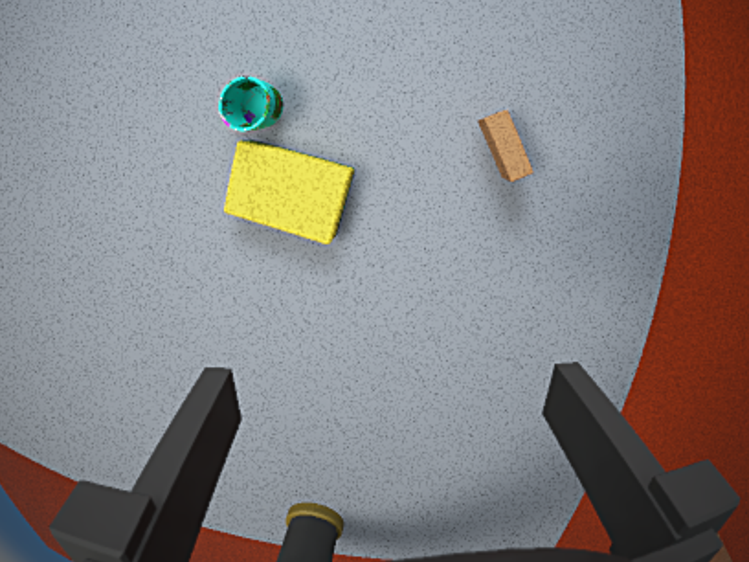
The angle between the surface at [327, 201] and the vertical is 89°.
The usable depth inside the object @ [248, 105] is 38 mm.
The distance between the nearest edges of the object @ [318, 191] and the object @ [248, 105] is 10 mm.
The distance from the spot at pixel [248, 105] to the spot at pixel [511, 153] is 237 mm.
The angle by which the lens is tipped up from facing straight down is 22°.
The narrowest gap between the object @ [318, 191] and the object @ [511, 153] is 118 mm.
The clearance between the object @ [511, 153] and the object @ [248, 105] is 172 mm.
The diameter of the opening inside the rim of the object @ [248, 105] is 43 mm.
